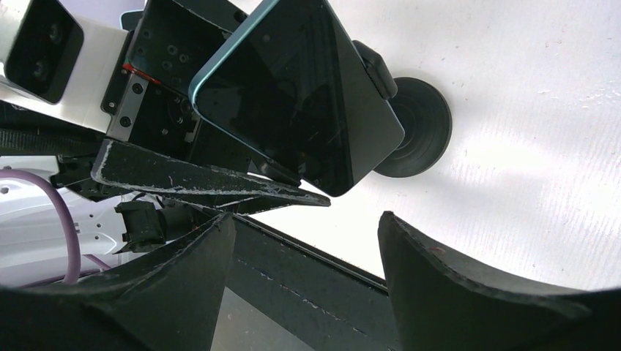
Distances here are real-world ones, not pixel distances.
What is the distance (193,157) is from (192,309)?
0.434 ft

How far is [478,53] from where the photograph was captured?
1.041ft

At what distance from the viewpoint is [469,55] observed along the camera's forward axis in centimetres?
32.3

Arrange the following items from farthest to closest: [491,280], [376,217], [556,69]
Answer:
[376,217] → [556,69] → [491,280]

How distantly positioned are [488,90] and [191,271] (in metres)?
0.328

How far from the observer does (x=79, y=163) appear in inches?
9.37

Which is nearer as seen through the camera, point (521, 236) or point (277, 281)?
point (521, 236)

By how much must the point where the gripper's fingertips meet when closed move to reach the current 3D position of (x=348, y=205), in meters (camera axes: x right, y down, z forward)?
(0.051, 0.018, 0.268)

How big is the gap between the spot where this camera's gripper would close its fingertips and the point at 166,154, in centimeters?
10.9

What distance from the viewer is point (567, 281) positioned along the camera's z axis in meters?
0.284

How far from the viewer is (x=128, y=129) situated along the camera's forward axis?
180mm

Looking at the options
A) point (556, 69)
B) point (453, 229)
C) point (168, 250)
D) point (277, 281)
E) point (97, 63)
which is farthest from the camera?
point (277, 281)

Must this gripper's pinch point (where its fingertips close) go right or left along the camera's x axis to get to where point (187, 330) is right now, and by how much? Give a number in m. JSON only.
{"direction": "left", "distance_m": 0.034}

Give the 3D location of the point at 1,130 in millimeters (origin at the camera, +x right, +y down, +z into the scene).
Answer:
(-181, -28, 183)

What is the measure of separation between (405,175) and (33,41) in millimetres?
323

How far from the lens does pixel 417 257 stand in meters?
0.098

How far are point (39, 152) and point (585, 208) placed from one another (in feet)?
1.387

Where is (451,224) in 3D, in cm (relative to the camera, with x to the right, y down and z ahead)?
(15.2, 5.0, 34.2)

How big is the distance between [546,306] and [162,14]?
204 millimetres

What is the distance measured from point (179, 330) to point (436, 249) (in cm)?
7.7

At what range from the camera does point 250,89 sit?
0.147 metres

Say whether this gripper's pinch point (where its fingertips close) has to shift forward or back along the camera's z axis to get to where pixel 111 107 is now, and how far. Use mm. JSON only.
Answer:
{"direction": "forward", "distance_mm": 27}

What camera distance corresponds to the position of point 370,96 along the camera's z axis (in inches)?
7.12

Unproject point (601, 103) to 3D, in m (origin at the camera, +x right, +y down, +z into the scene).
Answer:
(0.245, -0.063, 0.264)

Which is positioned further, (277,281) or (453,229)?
(277,281)

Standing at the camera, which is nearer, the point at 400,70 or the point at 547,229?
the point at 547,229

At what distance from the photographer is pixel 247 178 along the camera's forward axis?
18.0 cm
